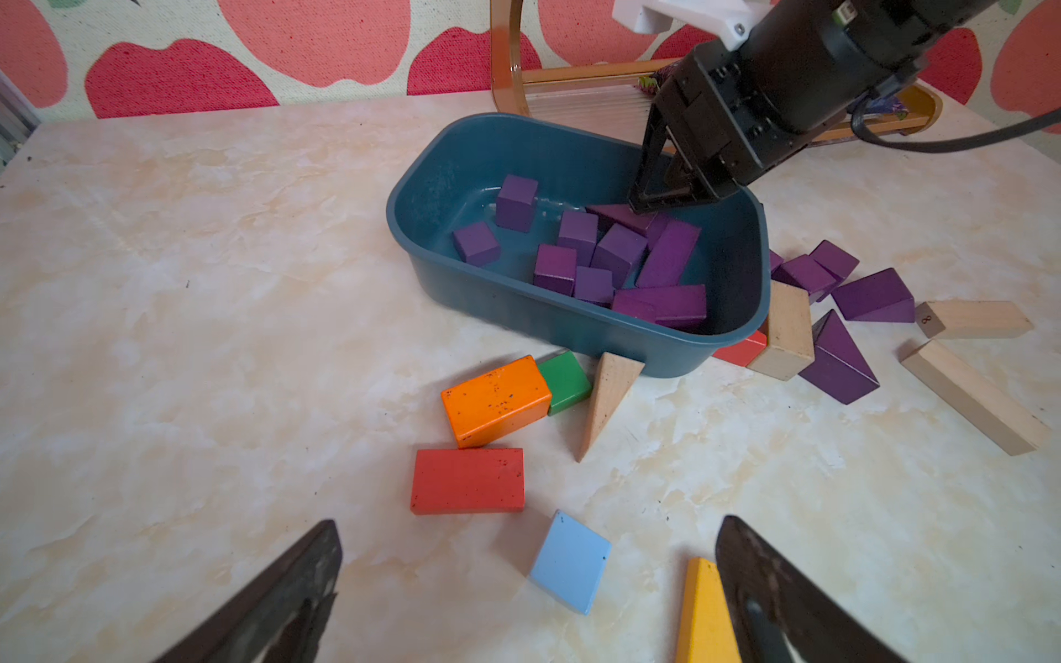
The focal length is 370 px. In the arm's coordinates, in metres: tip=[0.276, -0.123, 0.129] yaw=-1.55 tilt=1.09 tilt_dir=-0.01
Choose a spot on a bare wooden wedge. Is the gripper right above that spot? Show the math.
Bare wooden wedge: pixel (606, 396)
Going straight down, the gripper lands at: (510, 571)
Gap right in the image ≈ 0.054 m
Gap up in the image ≈ 0.079 m
Image right, in the arm's axes = (cos(yaw), sin(yaw)) = (cos(-1.55), sin(-1.55)) = (0.021, -1.000)
Image up, in the arm's axes = (-sin(yaw), cos(yaw)) = (1.000, 0.021)
Move = gap right · image right + gap up · image up = 0.054 · (0.021, -1.000) + 0.079 · (1.000, 0.021) = (0.080, -0.052) m
New position = tip + move = (0.276, -0.123) + (0.080, -0.052) = (0.356, -0.175) m
Distance to move = √(0.080² + (-0.052)²) = 0.095 m
Lined up (within 0.02 m)? 0.095 ≥ 0.02, so no
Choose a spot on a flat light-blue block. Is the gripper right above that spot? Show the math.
Flat light-blue block: pixel (572, 562)
Going straight down, the gripper lands at: (510, 571)
Gap right in the image ≈ 0.027 m
Gap up in the image ≈ 0.001 m
Image right, in the arm's axes = (cos(yaw), sin(yaw)) = (cos(-1.55), sin(-1.55)) = (0.021, -1.000)
Image up, in the arm's axes = (-sin(yaw), cos(yaw)) = (1.000, 0.021)
Move = gap right · image right + gap up · image up = 0.027 · (0.021, -1.000) + 0.001 · (1.000, 0.021) = (0.002, -0.027) m
New position = tip + move = (0.276, -0.123) + (0.002, -0.027) = (0.278, -0.150) m
Distance to move = √(0.002² + (-0.027)²) = 0.027 m
Lined up (within 0.02 m)? 0.027 ≥ 0.02, so no
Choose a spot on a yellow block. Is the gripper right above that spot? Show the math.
Yellow block: pixel (703, 615)
Going straight down, the gripper lands at: (510, 571)
Gap right in the image ≈ 0.091 m
Gap up in the image ≈ -0.018 m
Image right, in the arm's axes = (cos(yaw), sin(yaw)) = (cos(-1.55), sin(-1.55)) = (0.021, -1.000)
Image up, in the arm's axes = (-sin(yaw), cos(yaw)) = (1.000, 0.021)
Move = gap right · image right + gap up · image up = 0.091 · (0.021, -1.000) + (-0.018) · (1.000, 0.021) = (-0.016, -0.091) m
New position = tip + move = (0.276, -0.123) + (-0.016, -0.091) = (0.260, -0.214) m
Distance to move = √((-0.016)² + (-0.091)²) = 0.092 m
Lined up (within 0.02 m)? 0.092 ≥ 0.02, so no
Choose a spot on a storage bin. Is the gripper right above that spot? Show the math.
Storage bin: pixel (546, 325)
Going straight down, the gripper lands at: (510, 571)
Gap right in the image ≈ 0.020 m
Gap up in the image ≈ 0.124 m
Image right, in the arm's axes = (cos(yaw), sin(yaw)) = (cos(-1.55), sin(-1.55)) = (0.021, -1.000)
Image up, in the arm's axes = (-sin(yaw), cos(yaw)) = (1.000, 0.021)
Move = gap right · image right + gap up · image up = 0.020 · (0.021, -1.000) + 0.124 · (1.000, 0.021) = (0.124, -0.017) m
New position = tip + move = (0.276, -0.123) + (0.124, -0.017) = (0.400, -0.140) m
Distance to move = √(0.124² + (-0.017)²) = 0.125 m
Lined up (within 0.02 m)? 0.125 ≥ 0.02, so no
